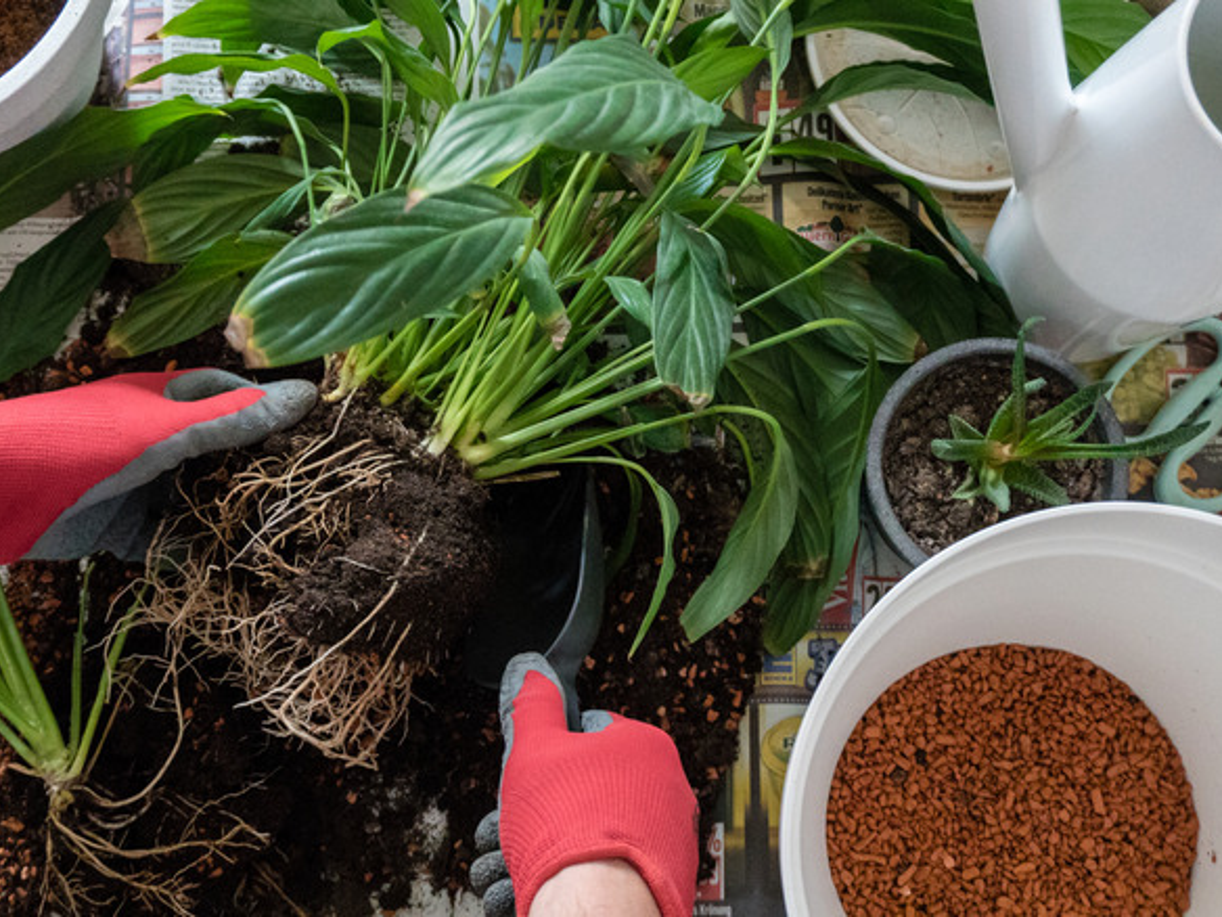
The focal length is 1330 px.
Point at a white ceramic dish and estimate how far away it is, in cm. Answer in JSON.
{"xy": [913, 118], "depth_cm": 69.7}
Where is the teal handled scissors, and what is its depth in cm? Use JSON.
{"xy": [1214, 413], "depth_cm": 67.0}
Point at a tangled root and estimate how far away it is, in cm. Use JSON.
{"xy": [254, 601], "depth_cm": 60.5}
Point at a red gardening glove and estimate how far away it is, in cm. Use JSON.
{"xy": [95, 459], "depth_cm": 57.0}
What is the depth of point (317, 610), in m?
0.57
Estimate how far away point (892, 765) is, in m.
0.67
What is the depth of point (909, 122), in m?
0.70
